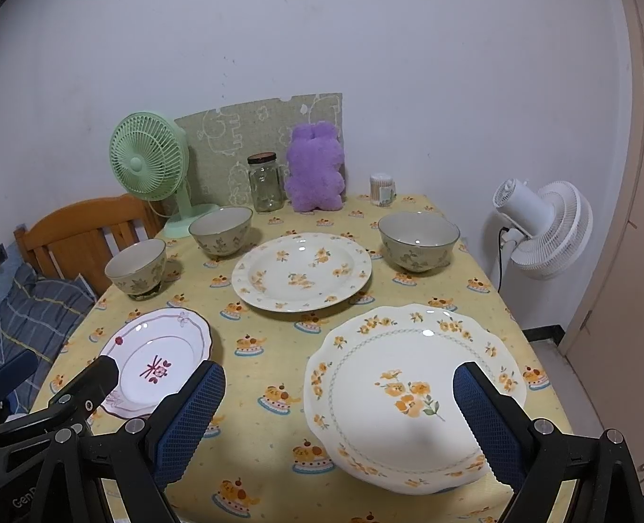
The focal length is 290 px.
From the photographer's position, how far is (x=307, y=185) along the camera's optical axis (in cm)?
65.0

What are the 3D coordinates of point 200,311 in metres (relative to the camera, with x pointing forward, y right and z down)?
(0.402, -0.181, 0.072)

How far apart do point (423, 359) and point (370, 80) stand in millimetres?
645

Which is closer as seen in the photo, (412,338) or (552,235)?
(412,338)

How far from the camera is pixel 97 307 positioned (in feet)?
1.411

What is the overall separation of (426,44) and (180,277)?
2.537 feet

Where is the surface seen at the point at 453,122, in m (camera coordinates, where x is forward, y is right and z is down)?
(0.651, 0.340, -0.376)

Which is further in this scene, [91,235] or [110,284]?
[110,284]

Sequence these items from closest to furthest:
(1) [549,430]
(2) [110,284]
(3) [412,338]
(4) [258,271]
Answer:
(1) [549,430] → (3) [412,338] → (4) [258,271] → (2) [110,284]

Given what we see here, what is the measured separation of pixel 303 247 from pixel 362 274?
0.455 ft

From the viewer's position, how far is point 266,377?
29.7cm

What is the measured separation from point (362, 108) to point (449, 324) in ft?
1.895

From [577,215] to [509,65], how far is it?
447mm

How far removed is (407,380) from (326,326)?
126 mm

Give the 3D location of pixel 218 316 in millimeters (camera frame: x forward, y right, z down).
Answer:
(389, -147, 76)

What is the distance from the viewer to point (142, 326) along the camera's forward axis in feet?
1.127

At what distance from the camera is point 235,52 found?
573mm

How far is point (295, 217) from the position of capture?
65.8 centimetres

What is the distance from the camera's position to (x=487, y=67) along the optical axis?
554 millimetres

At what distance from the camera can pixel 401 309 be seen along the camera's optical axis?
0.322 meters

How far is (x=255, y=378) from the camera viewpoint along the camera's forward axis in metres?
0.295

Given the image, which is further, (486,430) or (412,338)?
(412,338)

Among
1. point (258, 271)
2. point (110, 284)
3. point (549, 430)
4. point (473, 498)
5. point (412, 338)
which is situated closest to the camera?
point (549, 430)
